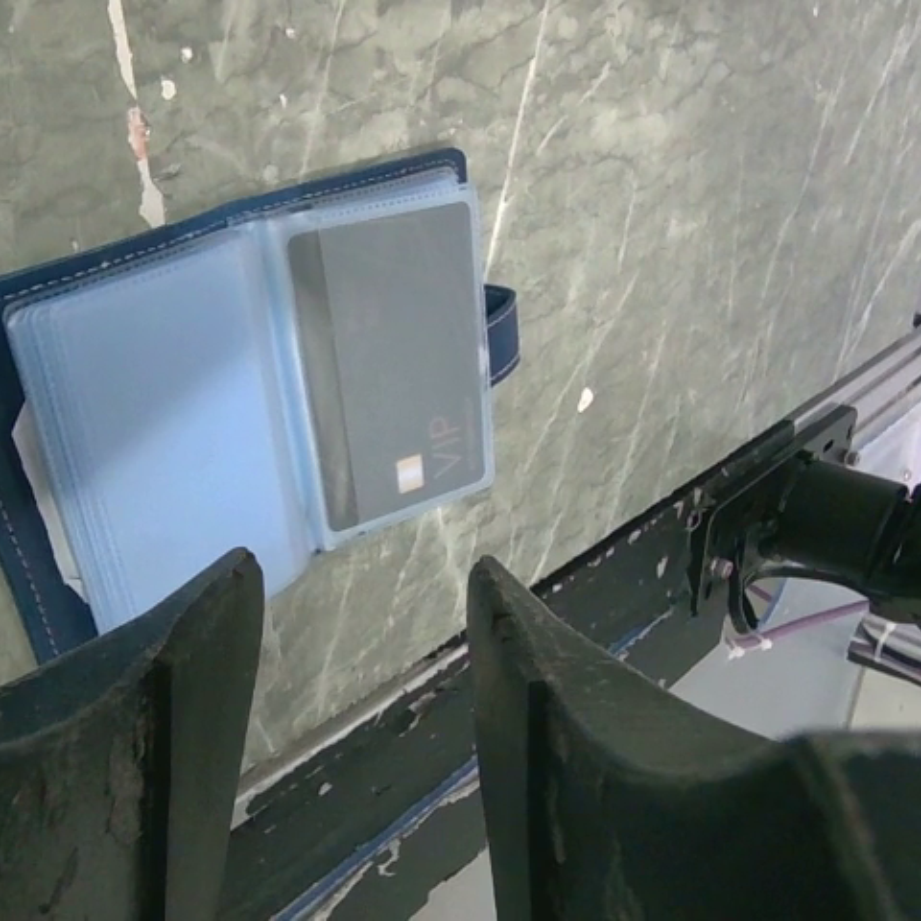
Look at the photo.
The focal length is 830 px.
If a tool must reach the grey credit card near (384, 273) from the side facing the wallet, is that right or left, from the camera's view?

left

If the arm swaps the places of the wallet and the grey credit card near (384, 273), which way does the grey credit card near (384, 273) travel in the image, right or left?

left

